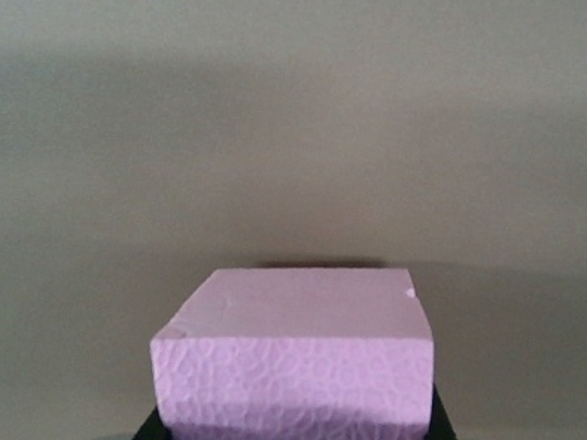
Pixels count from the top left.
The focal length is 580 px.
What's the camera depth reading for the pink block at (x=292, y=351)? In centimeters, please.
12.0 cm
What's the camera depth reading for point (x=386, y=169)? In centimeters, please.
17.8 cm
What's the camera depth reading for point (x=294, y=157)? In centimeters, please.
18.0 cm
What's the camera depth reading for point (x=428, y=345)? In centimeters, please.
11.9 cm
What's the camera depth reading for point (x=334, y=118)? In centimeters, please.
17.4 cm
